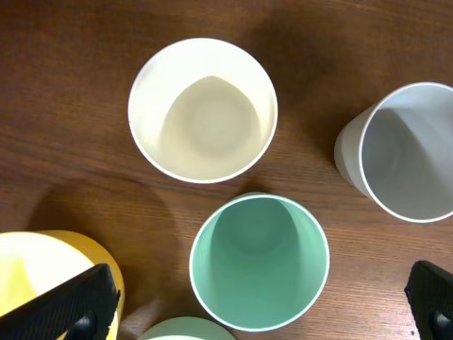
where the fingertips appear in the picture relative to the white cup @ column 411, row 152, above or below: below
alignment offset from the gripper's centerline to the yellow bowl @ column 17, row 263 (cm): 19.5 to the left, then 9.9 down
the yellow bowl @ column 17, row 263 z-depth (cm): 23.9
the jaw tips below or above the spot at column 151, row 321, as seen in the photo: above
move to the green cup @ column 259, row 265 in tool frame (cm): 0.4 to the left, then 10.0 down, then 11.2 forward
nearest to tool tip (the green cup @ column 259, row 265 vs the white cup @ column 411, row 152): green cup
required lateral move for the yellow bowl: left
